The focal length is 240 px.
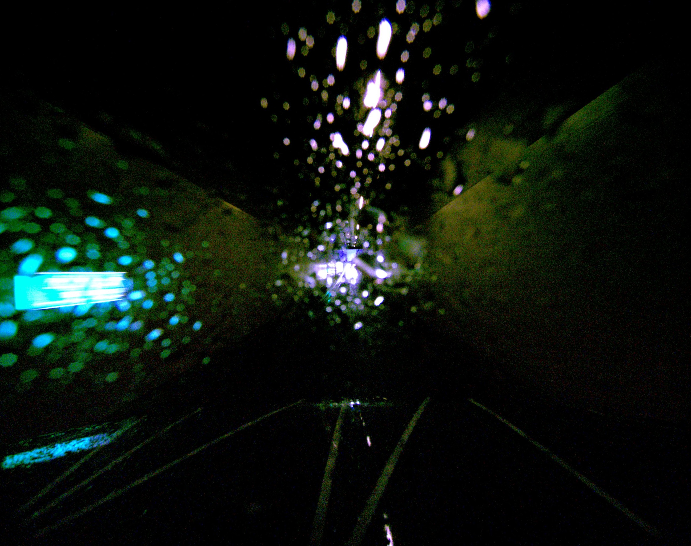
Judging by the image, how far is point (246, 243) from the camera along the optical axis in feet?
19.8

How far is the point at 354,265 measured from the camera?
66.6 metres

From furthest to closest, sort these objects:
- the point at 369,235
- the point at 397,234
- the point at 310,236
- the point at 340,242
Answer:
the point at 340,242 → the point at 369,235 → the point at 310,236 → the point at 397,234

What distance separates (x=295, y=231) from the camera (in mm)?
11400

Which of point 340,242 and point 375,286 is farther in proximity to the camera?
point 340,242

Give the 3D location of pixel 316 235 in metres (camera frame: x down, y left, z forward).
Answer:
(-3.03, 2.24, 18.11)

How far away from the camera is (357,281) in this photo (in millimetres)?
28001

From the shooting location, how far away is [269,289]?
765cm

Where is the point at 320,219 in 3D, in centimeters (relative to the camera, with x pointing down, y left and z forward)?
(-360, 171, 1537)

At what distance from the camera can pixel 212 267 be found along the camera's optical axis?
182 inches

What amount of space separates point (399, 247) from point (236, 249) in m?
7.63

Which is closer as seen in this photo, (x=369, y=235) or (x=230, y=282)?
(x=230, y=282)

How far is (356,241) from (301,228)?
19737 mm

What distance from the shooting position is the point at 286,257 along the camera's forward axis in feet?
31.9

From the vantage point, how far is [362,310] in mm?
10241

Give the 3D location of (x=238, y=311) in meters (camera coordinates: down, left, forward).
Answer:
(0.83, 2.50, 5.62)

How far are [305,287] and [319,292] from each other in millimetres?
3939

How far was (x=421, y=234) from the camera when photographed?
25.5 feet

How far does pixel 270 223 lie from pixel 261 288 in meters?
2.16

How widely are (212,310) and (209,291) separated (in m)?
0.38

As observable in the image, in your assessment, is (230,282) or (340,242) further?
(340,242)

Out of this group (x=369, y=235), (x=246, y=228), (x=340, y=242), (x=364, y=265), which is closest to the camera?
(x=246, y=228)

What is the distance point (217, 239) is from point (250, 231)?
5.24 ft
